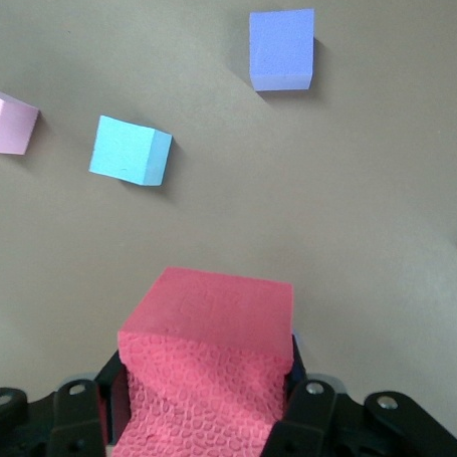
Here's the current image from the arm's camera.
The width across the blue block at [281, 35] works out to 6 cm.
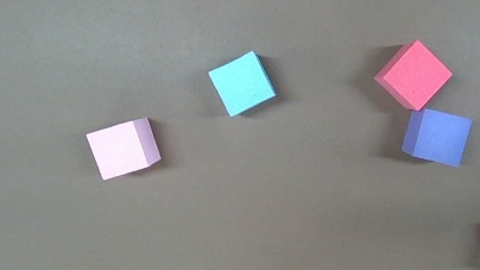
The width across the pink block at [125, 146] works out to 7 cm.
